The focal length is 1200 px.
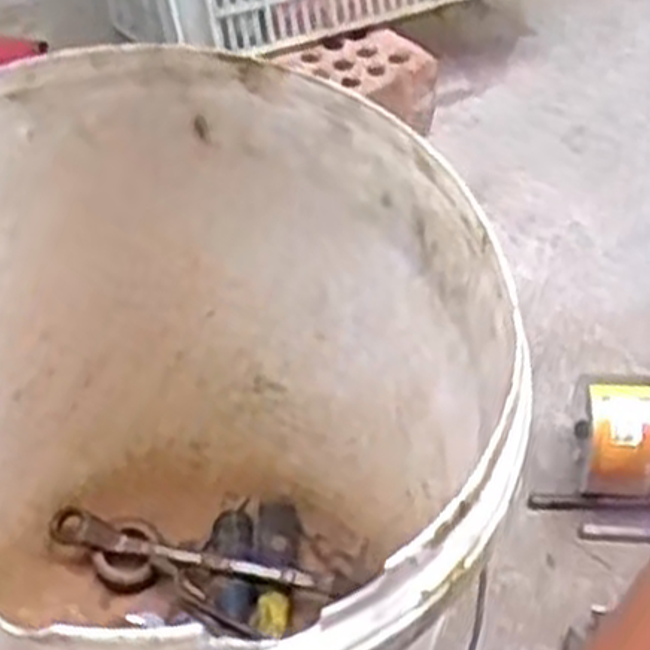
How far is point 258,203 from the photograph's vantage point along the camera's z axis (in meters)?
0.623

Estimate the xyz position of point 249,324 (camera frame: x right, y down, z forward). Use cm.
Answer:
(-4.4, 0.0, 69.4)

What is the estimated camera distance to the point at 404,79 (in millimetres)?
1091

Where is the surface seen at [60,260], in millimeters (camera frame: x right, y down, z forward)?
(-142, -35, 639)

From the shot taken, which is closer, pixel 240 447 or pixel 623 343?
pixel 240 447

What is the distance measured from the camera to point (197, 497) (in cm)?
81.6

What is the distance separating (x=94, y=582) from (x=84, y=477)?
0.069 m

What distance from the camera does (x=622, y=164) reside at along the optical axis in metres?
1.115

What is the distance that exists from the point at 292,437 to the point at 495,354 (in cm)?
29.1

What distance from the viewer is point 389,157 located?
21.71 inches

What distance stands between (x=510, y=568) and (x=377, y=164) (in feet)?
1.112

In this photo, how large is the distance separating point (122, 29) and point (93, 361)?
2.017 ft

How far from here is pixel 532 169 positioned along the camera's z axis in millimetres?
1102

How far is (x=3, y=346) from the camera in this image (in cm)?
66.0

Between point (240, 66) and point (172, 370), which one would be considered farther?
point (172, 370)

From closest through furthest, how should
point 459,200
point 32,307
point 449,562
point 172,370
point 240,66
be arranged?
point 449,562 < point 459,200 < point 240,66 < point 32,307 < point 172,370

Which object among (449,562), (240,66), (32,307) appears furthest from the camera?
(32,307)

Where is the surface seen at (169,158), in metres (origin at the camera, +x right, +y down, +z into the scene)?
(-0.080, -0.085, 0.614)

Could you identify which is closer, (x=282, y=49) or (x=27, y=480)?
(x=27, y=480)

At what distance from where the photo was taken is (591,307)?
37.58 inches

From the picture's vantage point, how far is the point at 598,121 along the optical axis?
1.173m

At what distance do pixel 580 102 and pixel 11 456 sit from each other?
0.704 meters

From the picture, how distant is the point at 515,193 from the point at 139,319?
0.464 meters
